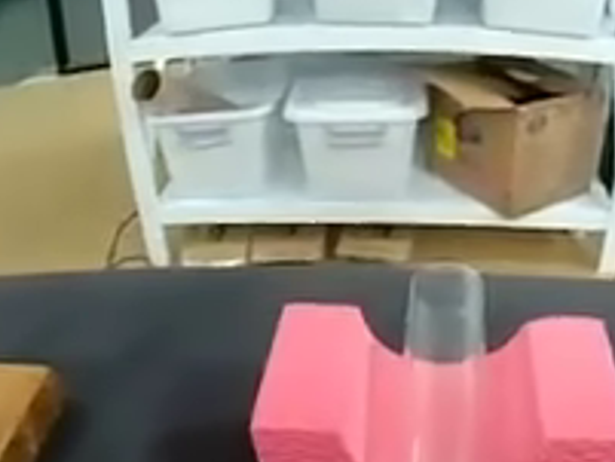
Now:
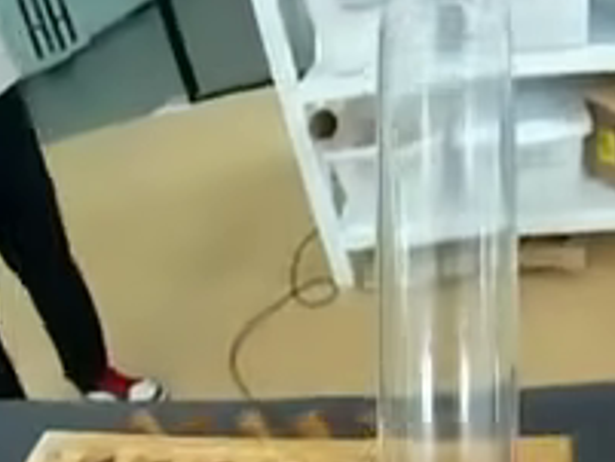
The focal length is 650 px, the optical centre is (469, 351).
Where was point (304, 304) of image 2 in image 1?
hidden
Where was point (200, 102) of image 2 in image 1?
[67, 75]
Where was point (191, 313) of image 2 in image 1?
hidden
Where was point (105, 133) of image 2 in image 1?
out of view
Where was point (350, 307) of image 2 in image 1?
hidden
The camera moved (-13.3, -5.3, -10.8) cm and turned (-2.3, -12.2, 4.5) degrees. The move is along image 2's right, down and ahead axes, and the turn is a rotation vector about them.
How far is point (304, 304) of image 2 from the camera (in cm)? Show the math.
Same point in image 1: hidden, so can't triangulate
Estimated depth: about 172.5 cm
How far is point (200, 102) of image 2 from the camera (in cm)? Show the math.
Same point in image 1: (67, 75)
Lens distortion: too large to triangulate
Estimated depth: about 310.1 cm
